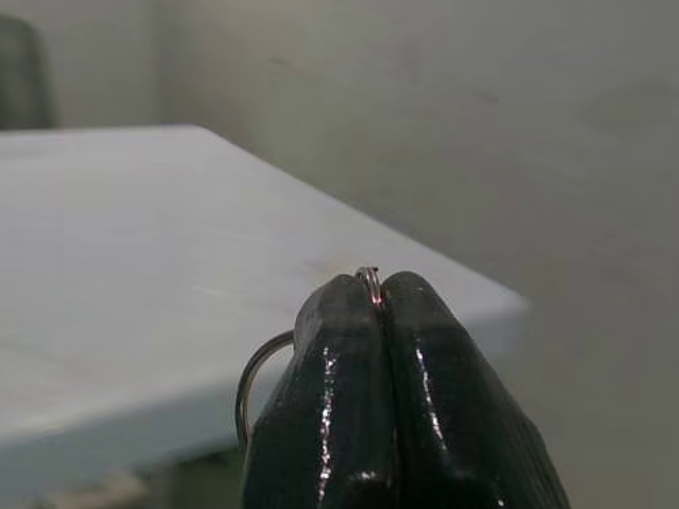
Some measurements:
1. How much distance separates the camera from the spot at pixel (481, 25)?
About 74.8 cm
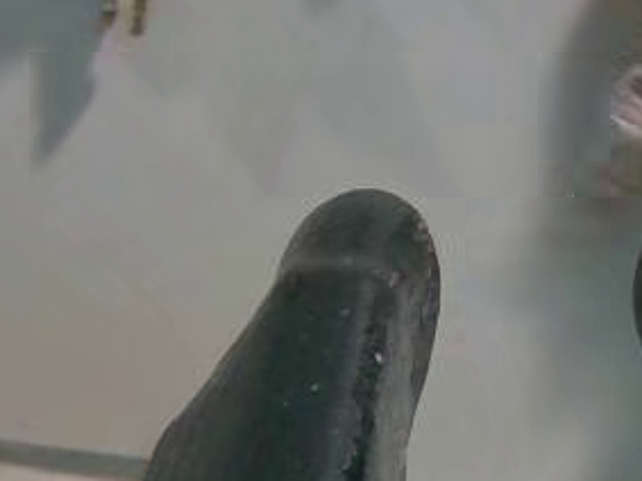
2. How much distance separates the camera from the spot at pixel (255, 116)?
About 18.4 cm
